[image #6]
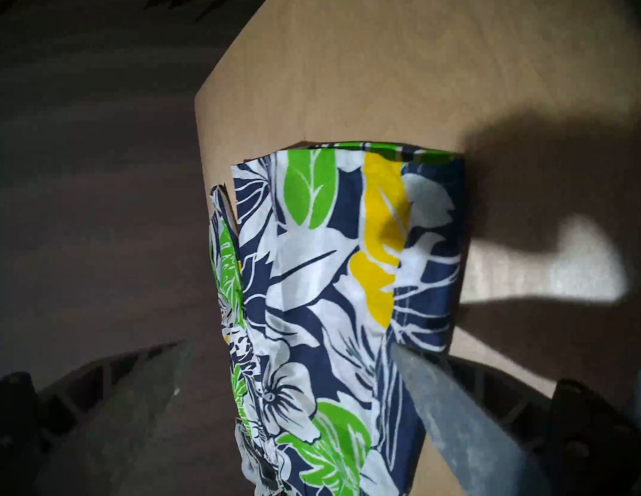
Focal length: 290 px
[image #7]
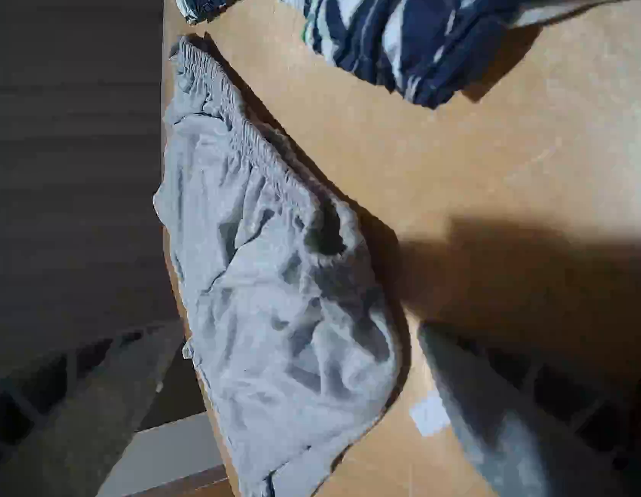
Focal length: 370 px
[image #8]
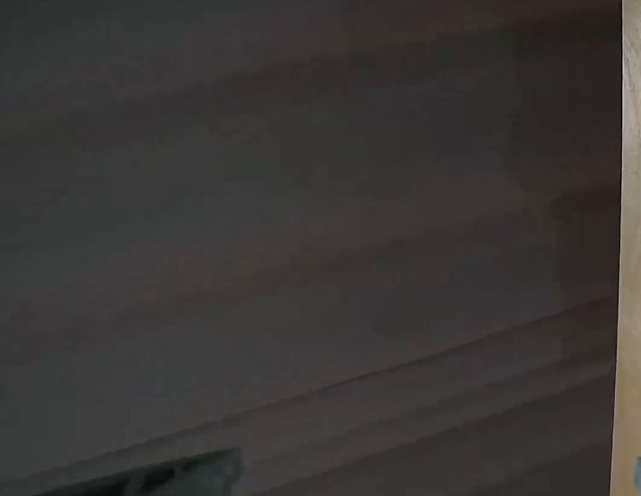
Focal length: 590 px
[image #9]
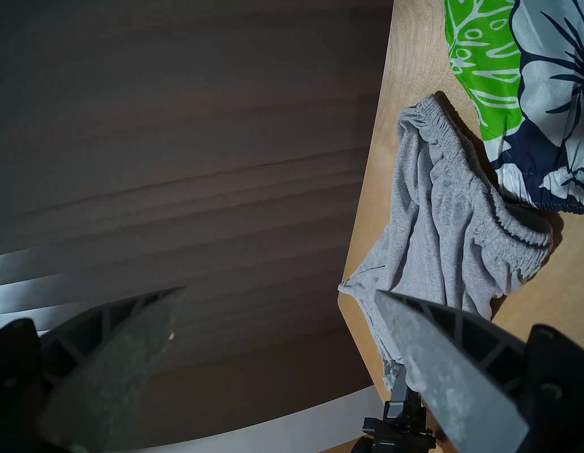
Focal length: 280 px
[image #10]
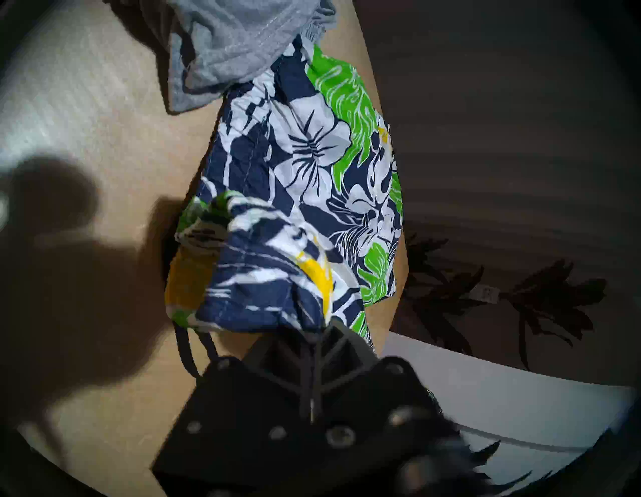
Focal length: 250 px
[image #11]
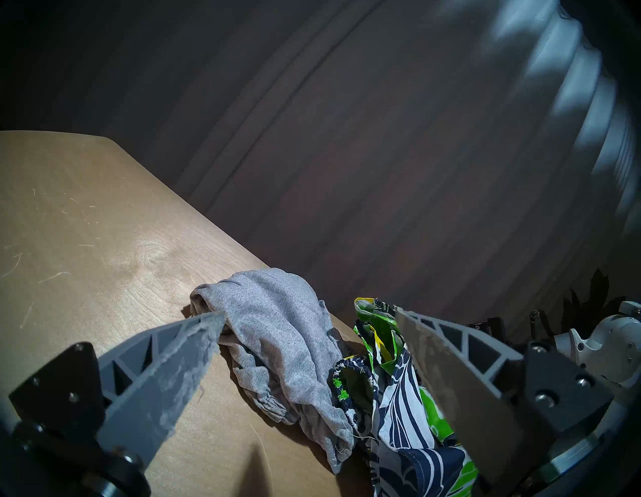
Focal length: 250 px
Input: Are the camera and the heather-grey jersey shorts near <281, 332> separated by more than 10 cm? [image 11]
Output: Yes.
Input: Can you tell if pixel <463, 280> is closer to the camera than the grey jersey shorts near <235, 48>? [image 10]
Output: No.
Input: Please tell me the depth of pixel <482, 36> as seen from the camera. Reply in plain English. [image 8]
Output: Somewhere near 76.9 cm.
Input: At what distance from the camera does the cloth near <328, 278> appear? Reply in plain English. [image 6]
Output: 20.9 cm from the camera.
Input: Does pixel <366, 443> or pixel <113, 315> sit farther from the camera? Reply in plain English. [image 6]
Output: Pixel <113, 315> lies farther out.
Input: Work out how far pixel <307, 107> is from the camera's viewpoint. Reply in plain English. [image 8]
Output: Its depth is about 76.4 cm.
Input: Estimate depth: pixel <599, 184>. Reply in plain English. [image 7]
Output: Its depth is about 6.8 cm.
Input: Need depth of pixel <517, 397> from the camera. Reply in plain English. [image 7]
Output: Roughly 7.2 cm from the viewpoint.
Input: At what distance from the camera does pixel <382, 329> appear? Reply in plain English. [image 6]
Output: About 16.4 cm from the camera.
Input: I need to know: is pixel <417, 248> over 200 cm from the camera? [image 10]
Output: No.
